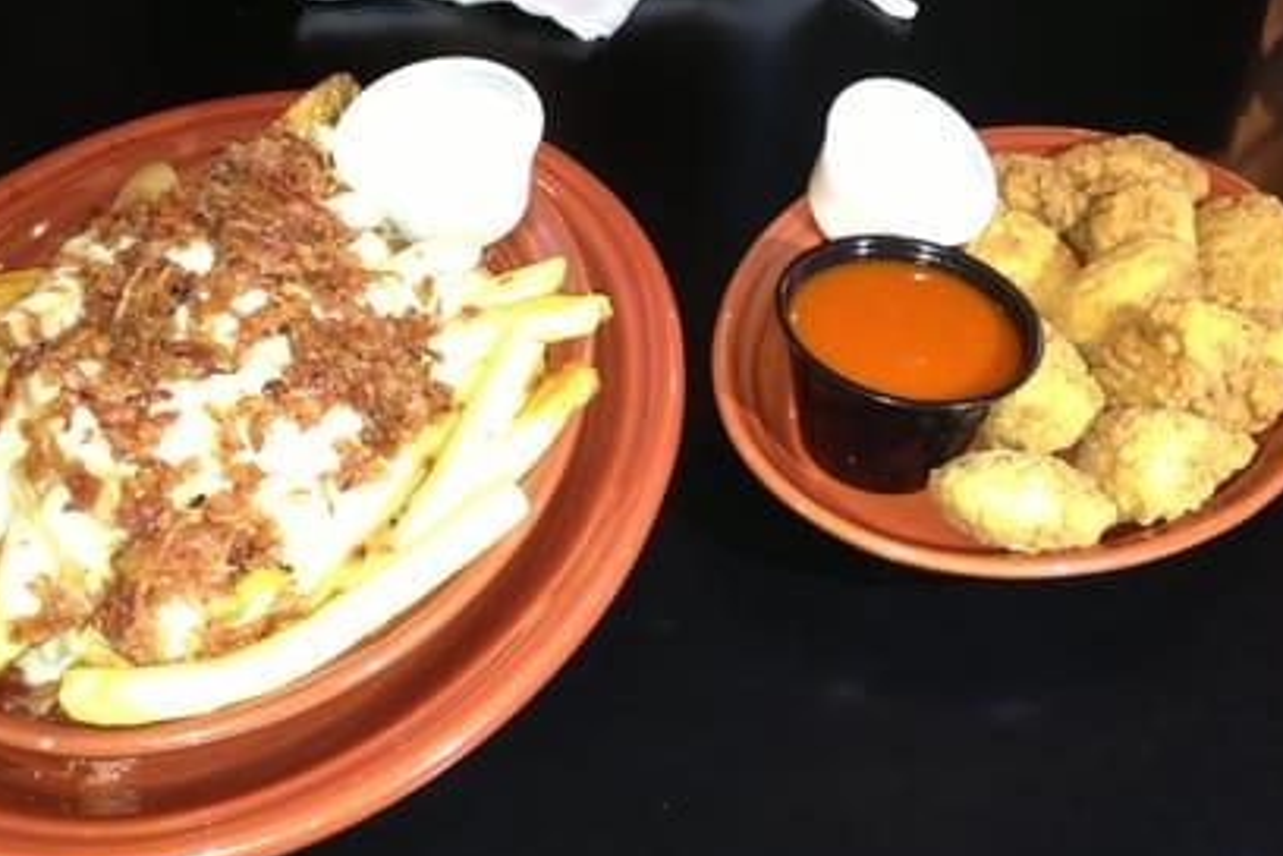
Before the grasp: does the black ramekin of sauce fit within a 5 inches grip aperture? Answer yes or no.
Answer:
yes
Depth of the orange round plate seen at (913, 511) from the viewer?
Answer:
20.5 inches
